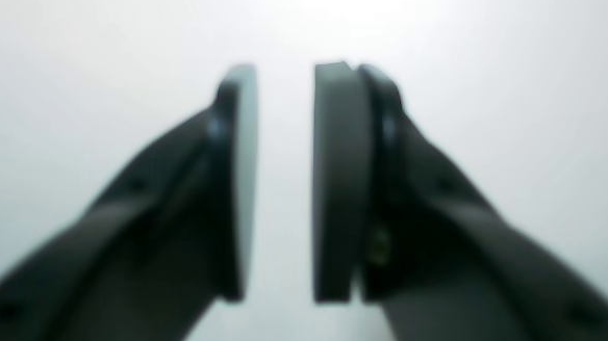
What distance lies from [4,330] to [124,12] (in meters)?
0.19

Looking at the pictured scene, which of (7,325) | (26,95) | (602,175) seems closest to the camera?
(7,325)

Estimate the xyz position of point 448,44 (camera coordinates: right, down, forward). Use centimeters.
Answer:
(4.6, -4.0, 17.9)

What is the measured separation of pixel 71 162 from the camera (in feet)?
0.75

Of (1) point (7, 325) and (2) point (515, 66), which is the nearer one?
(1) point (7, 325)

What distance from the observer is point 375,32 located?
0.614 feet

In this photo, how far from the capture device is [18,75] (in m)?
0.24

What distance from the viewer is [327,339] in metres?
0.19

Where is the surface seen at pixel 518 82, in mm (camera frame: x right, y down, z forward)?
(65, -27, 171)

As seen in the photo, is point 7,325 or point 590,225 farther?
point 590,225

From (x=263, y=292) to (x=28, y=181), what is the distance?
11.7 cm

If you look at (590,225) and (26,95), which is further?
(26,95)

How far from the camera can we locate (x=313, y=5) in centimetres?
19.5

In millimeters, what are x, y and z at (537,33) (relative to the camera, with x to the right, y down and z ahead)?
(70, -42, 169)

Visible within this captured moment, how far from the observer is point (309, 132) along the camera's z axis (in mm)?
194

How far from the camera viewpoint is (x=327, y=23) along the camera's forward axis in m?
0.19

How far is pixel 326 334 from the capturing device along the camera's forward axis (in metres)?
0.19

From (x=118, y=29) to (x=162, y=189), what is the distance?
0.537ft

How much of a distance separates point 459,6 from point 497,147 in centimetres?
4.6

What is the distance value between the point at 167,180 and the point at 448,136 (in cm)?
11.4

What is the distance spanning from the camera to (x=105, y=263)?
0.224 feet

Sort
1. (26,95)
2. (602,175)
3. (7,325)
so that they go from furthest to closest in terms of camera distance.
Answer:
(26,95), (602,175), (7,325)

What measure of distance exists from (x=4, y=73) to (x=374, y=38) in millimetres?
167
